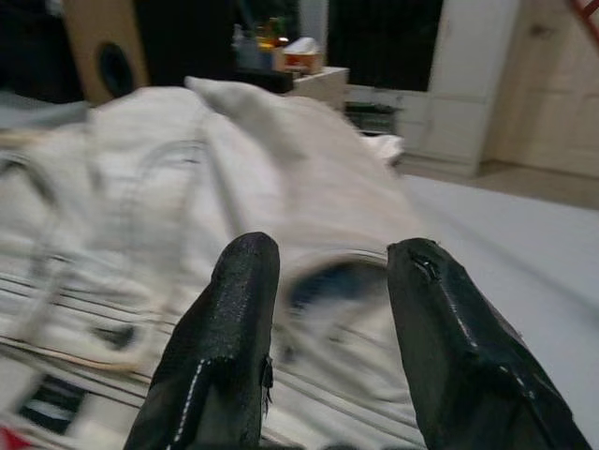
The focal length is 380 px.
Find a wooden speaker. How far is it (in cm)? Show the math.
Position in the image: (129, 44)
Opposite edges: (72, 52), (231, 52)
Size in pixels = 231 − 72 = 159 px
Actual size ≈ 33.2 cm
Distance from the camera = focal length × actual size / size in pixels = 380 × 33.2 / 159 = 79.3 cm
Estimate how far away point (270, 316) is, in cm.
7.9
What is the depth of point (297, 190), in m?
0.237
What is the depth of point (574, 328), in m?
0.280
